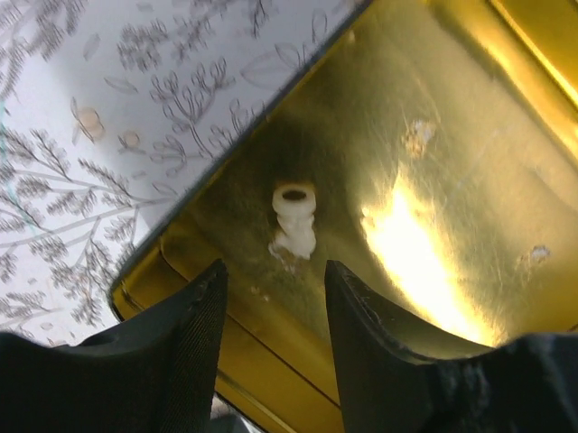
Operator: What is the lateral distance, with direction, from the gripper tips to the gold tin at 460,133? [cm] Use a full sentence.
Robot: The lateral offset of the gold tin at 460,133 from the gripper fingertips is 7.4 cm right.
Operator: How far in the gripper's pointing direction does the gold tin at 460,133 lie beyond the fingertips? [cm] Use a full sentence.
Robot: Measured along the approach axis, the fingertips are short of the gold tin at 460,133 by 4.7 cm.
